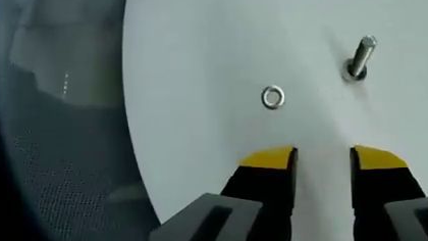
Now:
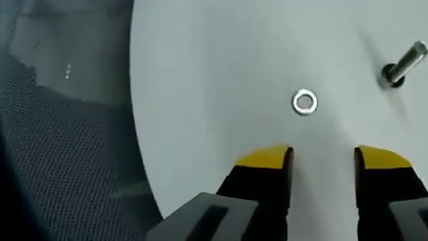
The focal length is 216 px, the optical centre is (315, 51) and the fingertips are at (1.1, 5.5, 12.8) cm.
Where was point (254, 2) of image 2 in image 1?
[230, 9]
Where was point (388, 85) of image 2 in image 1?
[352, 78]
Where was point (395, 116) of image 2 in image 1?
[361, 108]
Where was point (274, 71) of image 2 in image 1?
[248, 71]
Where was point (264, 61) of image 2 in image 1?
[240, 62]
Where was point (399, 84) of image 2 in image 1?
[362, 76]
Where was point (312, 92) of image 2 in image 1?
[280, 87]
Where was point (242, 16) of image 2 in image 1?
[220, 23]
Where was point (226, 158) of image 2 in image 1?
[217, 159]
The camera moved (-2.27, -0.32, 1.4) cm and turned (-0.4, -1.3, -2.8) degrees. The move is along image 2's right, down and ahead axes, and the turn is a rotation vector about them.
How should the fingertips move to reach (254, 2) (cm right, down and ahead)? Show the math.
Match in image 1: (230, 9)
Lens distortion: too large to triangulate
Depth by eye: about 18.9 cm
Right of the camera: about -5.6 cm
Down from the camera: about -4.5 cm
From the fingertips = (right, down, depth) - fingertips = (-5.6, -4.5, 18.9) - (1.1, 5.5, 12.8) = (-6.7, -10.0, 6.1) cm
Would the fingertips close on that exact spot? no
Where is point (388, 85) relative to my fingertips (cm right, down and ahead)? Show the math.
Match in image 1: (352, 78)
Lens distortion: too large to triangulate
Depth by eye: about 15.8 cm
Right of the camera: about 5.6 cm
Down from the camera: about 2.6 cm
From the fingertips = (right, down, depth) - fingertips = (5.6, 2.6, 15.8) - (1.1, 5.5, 12.8) = (4.5, -2.9, 3.0) cm
Would the fingertips close on that exact spot? no
